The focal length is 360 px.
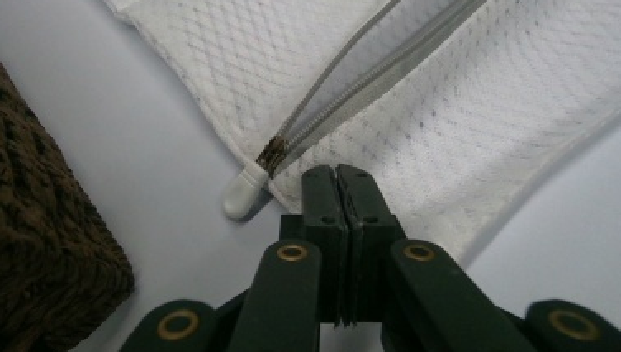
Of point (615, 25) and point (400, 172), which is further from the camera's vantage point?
point (615, 25)

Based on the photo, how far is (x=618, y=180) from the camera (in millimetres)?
118

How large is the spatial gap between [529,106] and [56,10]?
0.212 m

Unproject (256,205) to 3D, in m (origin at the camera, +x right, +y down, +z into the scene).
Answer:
(-0.016, 0.009, 0.103)

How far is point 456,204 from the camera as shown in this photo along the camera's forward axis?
10.1 centimetres

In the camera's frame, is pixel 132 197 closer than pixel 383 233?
No

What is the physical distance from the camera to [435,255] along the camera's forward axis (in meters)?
0.070

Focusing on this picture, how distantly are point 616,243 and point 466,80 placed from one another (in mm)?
68

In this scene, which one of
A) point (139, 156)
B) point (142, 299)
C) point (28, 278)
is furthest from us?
point (139, 156)

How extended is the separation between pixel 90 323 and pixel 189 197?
0.151 feet

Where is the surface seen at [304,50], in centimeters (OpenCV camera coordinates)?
(-0.3, -5.1, 14.7)

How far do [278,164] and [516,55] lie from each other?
0.331ft

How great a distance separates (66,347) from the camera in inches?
3.85

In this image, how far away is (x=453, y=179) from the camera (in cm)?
10.7

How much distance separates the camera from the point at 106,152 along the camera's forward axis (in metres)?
0.131

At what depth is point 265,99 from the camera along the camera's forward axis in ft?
0.425

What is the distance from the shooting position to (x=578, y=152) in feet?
0.391

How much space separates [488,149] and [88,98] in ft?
0.498

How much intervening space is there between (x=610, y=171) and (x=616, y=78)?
43 millimetres

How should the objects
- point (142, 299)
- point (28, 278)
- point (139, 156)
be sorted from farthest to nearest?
point (139, 156) → point (142, 299) → point (28, 278)

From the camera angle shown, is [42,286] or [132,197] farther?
[132,197]

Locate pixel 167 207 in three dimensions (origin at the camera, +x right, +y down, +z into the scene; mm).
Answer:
(-49, 11, 120)

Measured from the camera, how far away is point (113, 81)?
0.481ft
